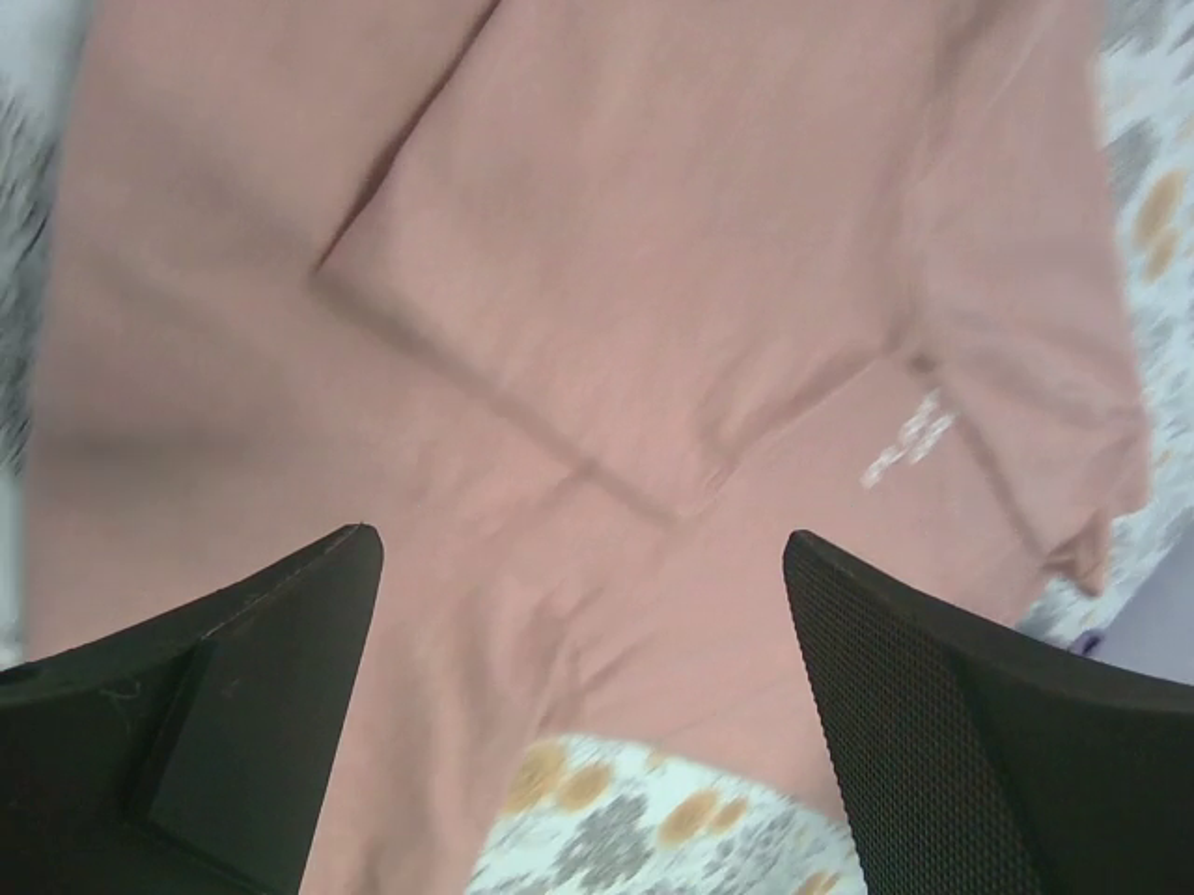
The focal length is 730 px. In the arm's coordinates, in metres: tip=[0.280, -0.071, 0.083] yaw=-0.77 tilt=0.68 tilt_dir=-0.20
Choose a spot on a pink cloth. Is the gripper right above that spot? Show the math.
Pink cloth: at (599, 316)
Where the gripper would land: (432, 410)
Gap right in the image ≈ 0.054 m
Gap up in the image ≈ 0.016 m
Image right, in the arm's axes = (cos(yaw), sin(yaw)) = (cos(-0.77), sin(-0.77)) = (0.718, -0.696)
Image up, in the arm's axes = (-sin(yaw), cos(yaw)) = (0.696, 0.718)
Move = gap right · image right + gap up · image up = 0.054 · (0.718, -0.696) + 0.016 · (0.696, 0.718) = (0.050, -0.026) m
Target = tip + move = (0.280, -0.071) + (0.050, -0.026) = (0.330, -0.097) m
Distance to move = √(0.050² + (-0.026)²) = 0.056 m
Lined up (within 0.02 m)? 0.056 ≥ 0.02, so no
